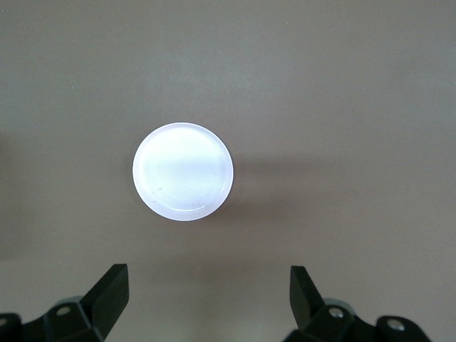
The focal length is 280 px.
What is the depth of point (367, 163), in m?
0.53
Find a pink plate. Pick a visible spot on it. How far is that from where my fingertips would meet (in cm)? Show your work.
Where the fingertips would meet: pixel (211, 272), depth: about 16.4 cm
Pink plate: pixel (184, 172), depth: about 52.1 cm
Ahead = object depth - fingertip depth = 52.1 - 16.4 = 35.7 cm
Right of the fingertips: about -7.5 cm
Down from the fingertips: about -5.8 cm
Straight-line distance = sqrt(ahead^2 + right^2 + down^2) = sqrt(35.7^2 + (-7.5)^2 + (-5.8)^2) = 36.9 cm
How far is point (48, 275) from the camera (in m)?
0.56
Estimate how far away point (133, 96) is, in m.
0.50
